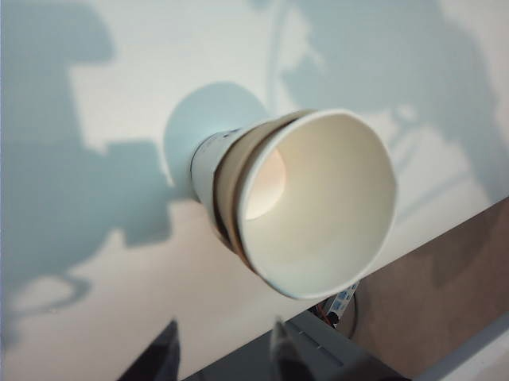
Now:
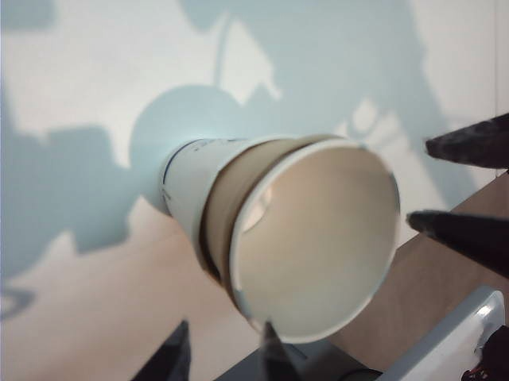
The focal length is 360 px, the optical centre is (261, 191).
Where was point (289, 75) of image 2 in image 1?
[323, 63]
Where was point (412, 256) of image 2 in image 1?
[463, 283]
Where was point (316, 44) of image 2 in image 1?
[350, 37]
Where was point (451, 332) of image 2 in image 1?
[493, 340]
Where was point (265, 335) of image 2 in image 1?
on the gripper
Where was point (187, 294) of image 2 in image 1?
[225, 256]
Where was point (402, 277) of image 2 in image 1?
[452, 305]
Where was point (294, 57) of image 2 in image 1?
[329, 47]
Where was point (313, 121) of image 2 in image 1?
[346, 106]
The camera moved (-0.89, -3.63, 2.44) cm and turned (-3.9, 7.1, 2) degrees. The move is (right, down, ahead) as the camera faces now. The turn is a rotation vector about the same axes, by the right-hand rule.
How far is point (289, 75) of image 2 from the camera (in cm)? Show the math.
Same point in image 1: (323, 63)
Lens distortion: small
Corrected for the turn = (323, 63) rotated by (3.9, -7.1, -2) degrees = (274, 35)
Disparity in y = 35 - 75 = -40 px
Pixels from centre = 35 - 191 = -156 px
Depth = (focal length · move down - pixels from centre · move ahead) / disparity = (360 · (-3.63) - (-156) · 2.44) / (-40) = (-1306.8 - (-380.64)) / (-40) = -926.16 / (-40) = 23.2 cm
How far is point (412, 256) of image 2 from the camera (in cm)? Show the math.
Same point in image 1: (463, 283)
Lens distortion: small
Corrected for the turn = (463, 283) rotated by (3.9, -7.1, -2) degrees = (408, 247)
Disparity in y = 247 - 256 = -9 px, too small to triangulate
Depth by eye ≈ 163.5 cm
